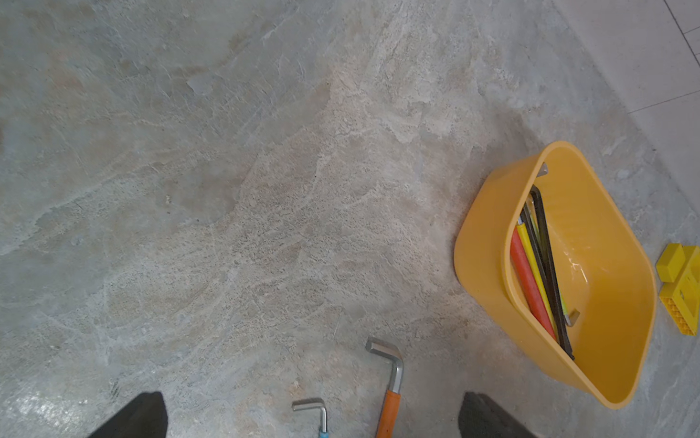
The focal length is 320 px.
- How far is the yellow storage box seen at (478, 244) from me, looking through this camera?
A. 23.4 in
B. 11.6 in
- B.
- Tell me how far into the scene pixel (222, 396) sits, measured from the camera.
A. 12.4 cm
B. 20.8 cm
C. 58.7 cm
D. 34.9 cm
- B.
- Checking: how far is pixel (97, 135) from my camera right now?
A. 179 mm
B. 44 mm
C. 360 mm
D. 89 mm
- A.
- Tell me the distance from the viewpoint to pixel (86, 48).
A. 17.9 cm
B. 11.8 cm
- A.
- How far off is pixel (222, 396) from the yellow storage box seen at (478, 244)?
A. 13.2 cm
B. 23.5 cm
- B.
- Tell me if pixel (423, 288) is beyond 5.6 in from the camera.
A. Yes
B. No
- A.
